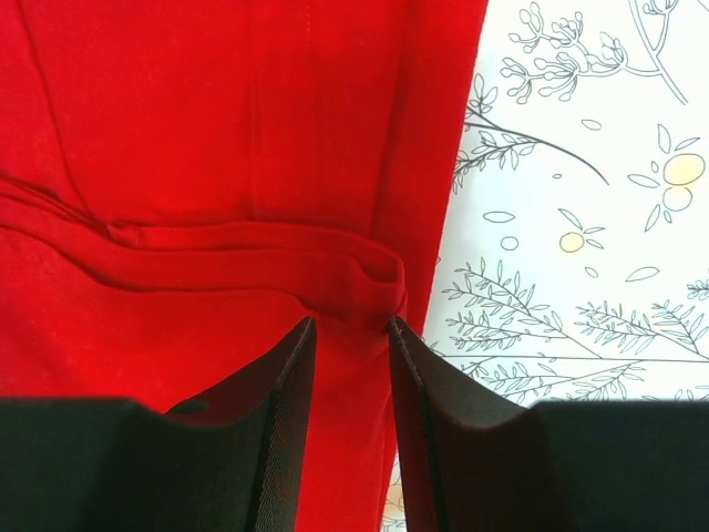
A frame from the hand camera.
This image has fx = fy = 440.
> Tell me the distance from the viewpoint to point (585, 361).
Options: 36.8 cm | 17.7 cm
17.7 cm
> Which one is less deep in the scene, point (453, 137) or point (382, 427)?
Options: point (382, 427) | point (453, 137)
point (453, 137)
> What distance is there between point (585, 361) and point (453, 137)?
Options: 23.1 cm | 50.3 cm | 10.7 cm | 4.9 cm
10.7 cm
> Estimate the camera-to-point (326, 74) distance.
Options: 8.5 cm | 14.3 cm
14.3 cm
